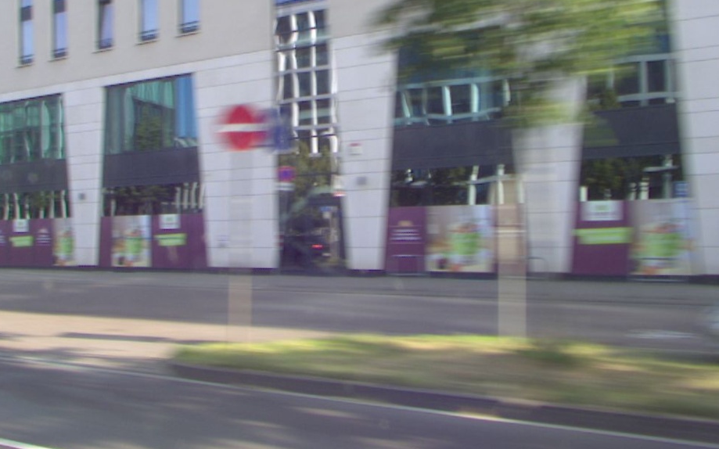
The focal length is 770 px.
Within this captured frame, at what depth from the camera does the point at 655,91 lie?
799 inches

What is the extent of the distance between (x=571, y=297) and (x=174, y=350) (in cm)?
1020

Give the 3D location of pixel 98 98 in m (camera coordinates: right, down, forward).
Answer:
(-10.10, -4.70, 28.82)

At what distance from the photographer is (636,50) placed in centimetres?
767

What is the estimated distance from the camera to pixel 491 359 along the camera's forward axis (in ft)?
28.1

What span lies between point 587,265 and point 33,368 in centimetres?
1562

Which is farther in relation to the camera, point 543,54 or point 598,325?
point 598,325

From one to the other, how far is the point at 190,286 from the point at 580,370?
15.5 meters

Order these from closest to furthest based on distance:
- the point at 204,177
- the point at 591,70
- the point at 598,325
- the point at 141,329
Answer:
1. the point at 591,70
2. the point at 141,329
3. the point at 598,325
4. the point at 204,177

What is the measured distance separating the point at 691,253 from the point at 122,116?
64.8 feet

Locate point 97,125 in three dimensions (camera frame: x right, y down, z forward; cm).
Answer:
(-1012, -367, 2884)

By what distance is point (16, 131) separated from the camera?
1228 inches

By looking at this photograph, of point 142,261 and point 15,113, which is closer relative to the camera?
point 142,261

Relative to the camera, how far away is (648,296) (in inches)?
685

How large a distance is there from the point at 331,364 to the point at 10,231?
27.2 metres

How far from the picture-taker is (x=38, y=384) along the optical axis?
8030mm

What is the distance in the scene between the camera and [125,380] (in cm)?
834

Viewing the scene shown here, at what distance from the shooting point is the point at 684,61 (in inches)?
780

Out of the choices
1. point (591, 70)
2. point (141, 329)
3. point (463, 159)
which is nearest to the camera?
point (591, 70)

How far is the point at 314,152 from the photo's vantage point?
92.8 ft

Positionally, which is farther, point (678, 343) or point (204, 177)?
point (204, 177)

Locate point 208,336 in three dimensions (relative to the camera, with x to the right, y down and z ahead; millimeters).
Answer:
(-2427, 1726, 12083)

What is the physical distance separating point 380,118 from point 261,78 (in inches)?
182
